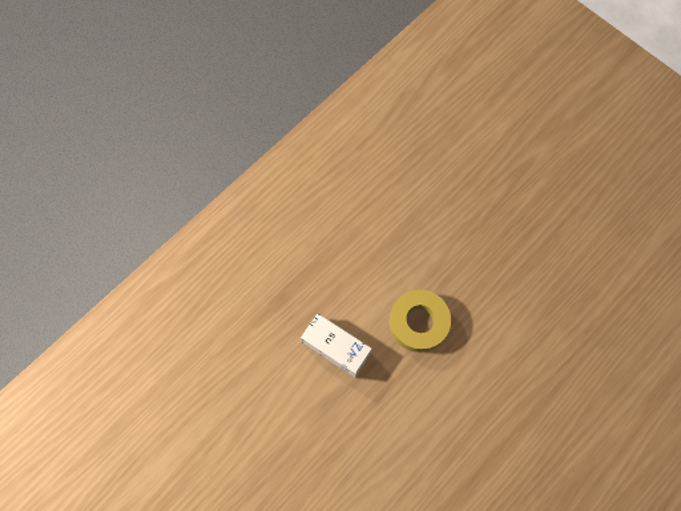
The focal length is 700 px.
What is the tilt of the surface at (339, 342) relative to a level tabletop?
0°

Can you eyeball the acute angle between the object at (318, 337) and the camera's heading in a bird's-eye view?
56°

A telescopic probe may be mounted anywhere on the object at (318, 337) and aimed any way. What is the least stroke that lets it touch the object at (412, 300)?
3 cm

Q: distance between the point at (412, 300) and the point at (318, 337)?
11 cm

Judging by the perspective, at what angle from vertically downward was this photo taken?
19°

